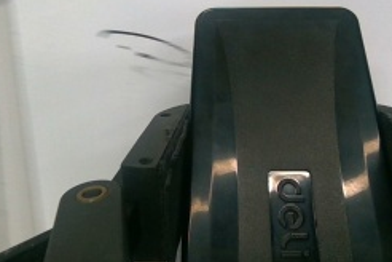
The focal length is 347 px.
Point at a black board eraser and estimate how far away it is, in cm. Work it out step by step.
Pixel: (281, 175)
Opposite edges: (193, 162), (381, 162)
Size in pixels = 381 - 193 = 188 px
Physical size: about 4.5 cm
Depth = focal length * physical size / size in pixels = 347 * 4.5 / 188 = 8.3 cm
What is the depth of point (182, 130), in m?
0.086
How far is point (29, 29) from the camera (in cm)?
14.1
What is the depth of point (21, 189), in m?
0.109
